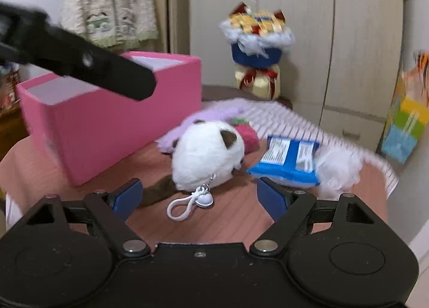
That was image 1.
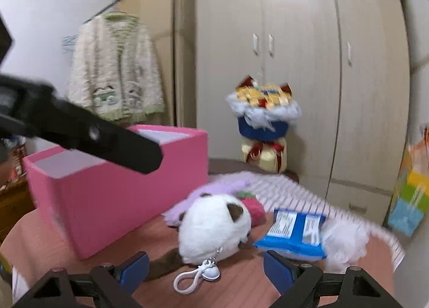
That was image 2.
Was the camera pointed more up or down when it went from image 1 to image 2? up
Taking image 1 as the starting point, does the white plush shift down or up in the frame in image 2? down
